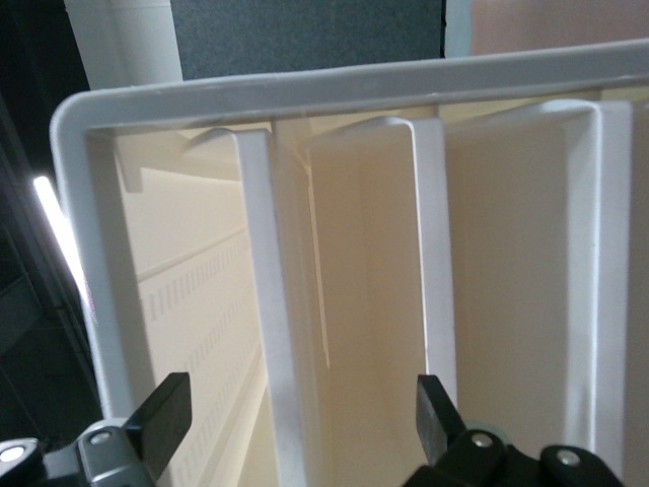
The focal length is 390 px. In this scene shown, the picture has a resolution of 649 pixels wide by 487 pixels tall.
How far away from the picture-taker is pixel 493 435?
4.16 inches

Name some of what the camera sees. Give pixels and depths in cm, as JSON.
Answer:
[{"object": "white ledge", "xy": [266, 305], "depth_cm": 15.4}]

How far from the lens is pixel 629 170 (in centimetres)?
14.7

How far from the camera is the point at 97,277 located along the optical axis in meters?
0.147

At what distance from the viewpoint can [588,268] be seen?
0.164m

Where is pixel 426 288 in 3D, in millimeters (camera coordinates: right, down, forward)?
(40, 16, 159)

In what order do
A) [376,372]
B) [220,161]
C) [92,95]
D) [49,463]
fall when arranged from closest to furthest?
[49,463]
[92,95]
[220,161]
[376,372]

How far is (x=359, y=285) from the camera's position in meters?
0.500

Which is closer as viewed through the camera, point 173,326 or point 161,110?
point 161,110

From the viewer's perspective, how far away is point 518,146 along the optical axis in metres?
0.191

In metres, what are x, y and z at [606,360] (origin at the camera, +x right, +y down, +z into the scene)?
(0.115, 0.046, 0.160)

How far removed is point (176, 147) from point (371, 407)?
34.4cm

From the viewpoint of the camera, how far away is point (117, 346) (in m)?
0.152

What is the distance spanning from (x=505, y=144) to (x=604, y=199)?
0.192 ft

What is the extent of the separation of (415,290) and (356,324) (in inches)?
13.71

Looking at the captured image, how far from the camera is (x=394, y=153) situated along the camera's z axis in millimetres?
197

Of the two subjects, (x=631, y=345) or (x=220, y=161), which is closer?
(x=631, y=345)
